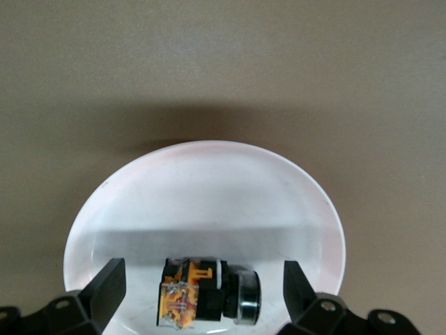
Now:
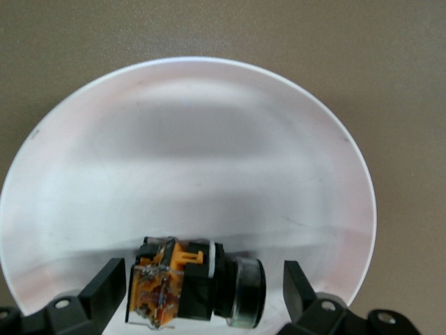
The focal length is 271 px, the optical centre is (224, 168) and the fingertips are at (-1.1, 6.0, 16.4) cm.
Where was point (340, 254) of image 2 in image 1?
[318, 278]
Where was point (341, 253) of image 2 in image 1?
[318, 278]
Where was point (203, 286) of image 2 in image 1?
[213, 295]
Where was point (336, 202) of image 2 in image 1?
[316, 242]
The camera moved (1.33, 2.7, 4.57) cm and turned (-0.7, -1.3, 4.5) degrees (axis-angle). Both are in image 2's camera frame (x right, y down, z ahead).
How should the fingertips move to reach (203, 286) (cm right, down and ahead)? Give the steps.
Same point in image 1: (213, 295)
Lens distortion: small
Without the rotation = (213, 295) rotated by (0.7, 1.3, -4.5) degrees = (229, 291)
Shift in x = 229 − 203 = 26 px
Pixels from centre = 229 − 224 = 5 px
Depth = (focal length × move right − pixels from centre × move ahead) ÷ shift = (271 × 1.33 − 5 × 4.57) ÷ 26 = (360.43 − 22.85) ÷ 26 = 337.58 ÷ 26 = 13.0 cm
Right of the camera = (x − centre x) × depth ÷ focal length = (203 − 224) × 13.0 ÷ 271 = -1.0 cm
Down from the camera = (y − centre y) × depth ÷ focal length = (286 − 168) × 13.0 ÷ 271 = 5.7 cm
From the fingertips = (right, down, depth) − fingertips = (-1.0, 5.7, 13.0) − (-1.1, 6.0, 16.4) = (0.1, -0.3, -3.4) cm
Between the fingers? maybe
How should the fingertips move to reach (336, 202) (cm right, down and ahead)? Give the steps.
Same point in image 1: (316, 242)
Lens distortion: small
Without the rotation = (316, 242) rotated by (0.7, 1.3, -4.5) degrees = (328, 231)
Shift in y = 231 − 202 = 29 px
Pixels from centre = 231 − 168 = 63 px
Depth = (focal length × move down − pixels from centre × move ahead) ÷ shift = (271 × 2.7 − 63 × 4.57) ÷ 29 = (731.7 − 287.91) ÷ 29 = 443.79 ÷ 29 = 15.3 cm
Right of the camera = (x − centre x) × depth ÷ focal length = (336 − 224) × 15.3 ÷ 271 = 6.3 cm
Down from the camera = (y − centre y) × depth ÷ focal length = (202 − 168) × 15.3 ÷ 271 = 1.9 cm
From the fingertips = (right, down, depth) − fingertips = (6.3, 1.9, 15.3) − (-1.1, 6.0, 16.4) = (7.4, -4.1, -1.1) cm
Between the fingers? no
